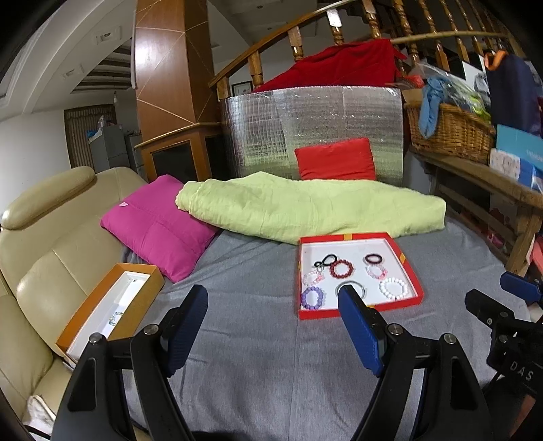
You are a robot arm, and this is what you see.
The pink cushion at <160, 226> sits 584 mm from the camera.
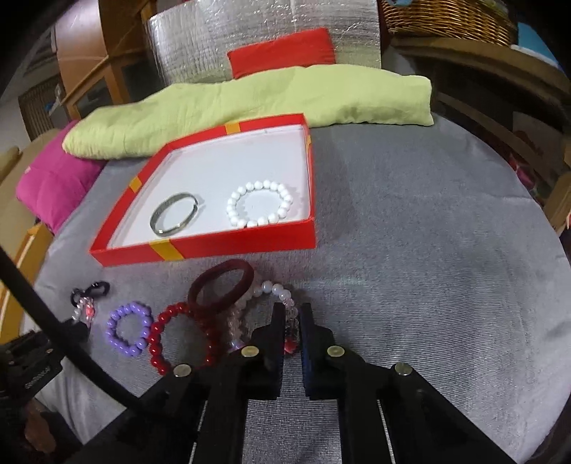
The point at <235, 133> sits 333 mm from the camera.
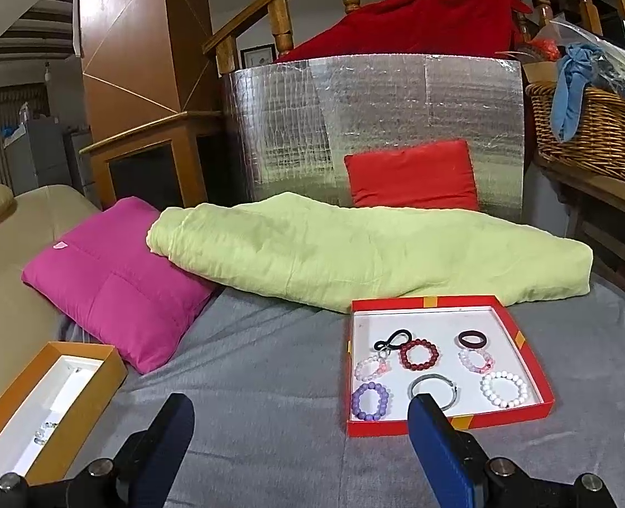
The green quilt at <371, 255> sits 624 mm from the camera.
